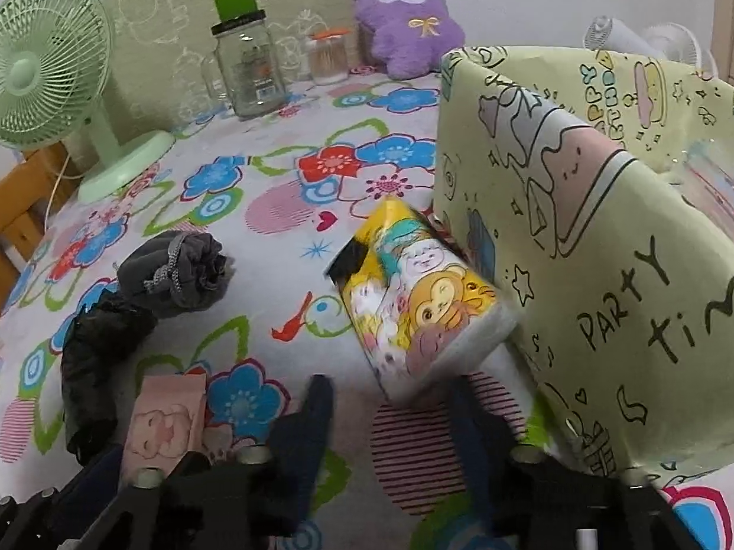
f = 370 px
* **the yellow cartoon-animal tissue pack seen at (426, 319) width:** 4.8 centimetres
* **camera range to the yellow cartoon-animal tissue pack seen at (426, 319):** 11.1 centimetres
